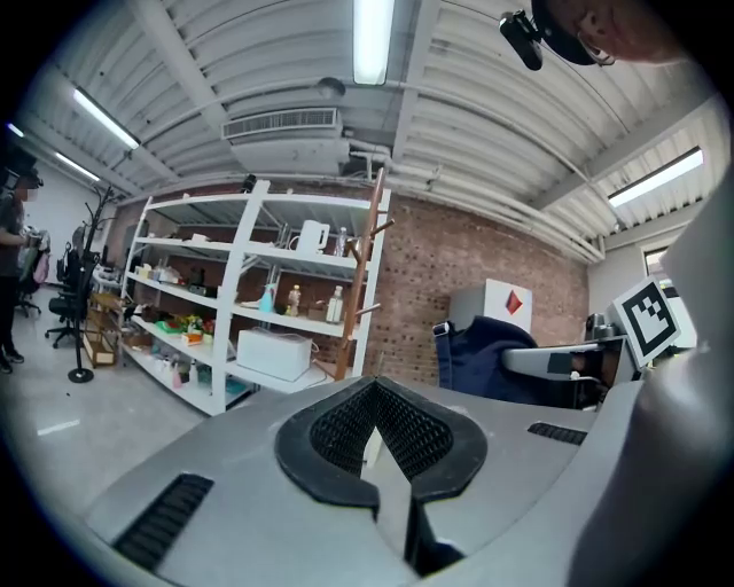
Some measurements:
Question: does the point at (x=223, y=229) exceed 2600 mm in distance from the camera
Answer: No.

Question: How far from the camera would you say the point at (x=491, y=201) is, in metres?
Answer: ~1.552 m.

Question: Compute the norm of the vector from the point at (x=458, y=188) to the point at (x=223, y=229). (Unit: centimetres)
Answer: ~271.9 cm.

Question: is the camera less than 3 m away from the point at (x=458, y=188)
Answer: Yes.

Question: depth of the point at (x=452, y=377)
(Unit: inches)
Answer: ~7.5 in.

